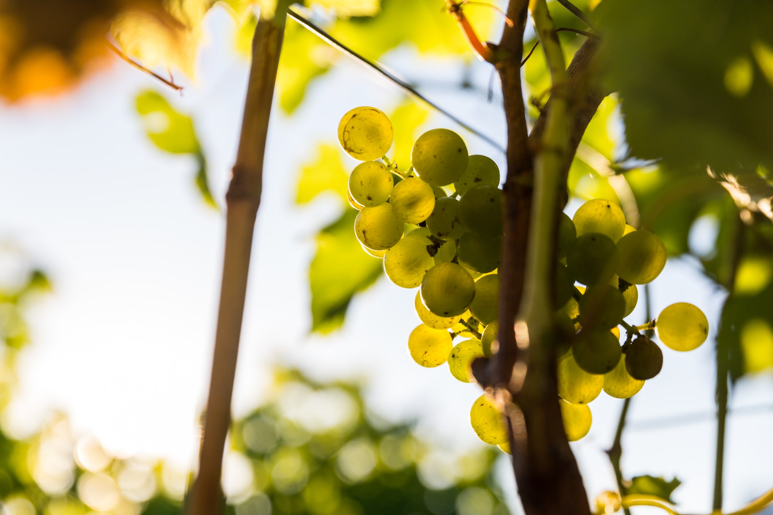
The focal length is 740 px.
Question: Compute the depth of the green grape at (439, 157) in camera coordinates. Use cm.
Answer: approximately 17.3 centimeters

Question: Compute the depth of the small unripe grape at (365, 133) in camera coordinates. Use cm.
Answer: approximately 18.0 centimeters

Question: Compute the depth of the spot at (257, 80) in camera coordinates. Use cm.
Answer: approximately 13.4 centimeters

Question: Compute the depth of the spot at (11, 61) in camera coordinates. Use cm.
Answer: approximately 11.5 centimeters

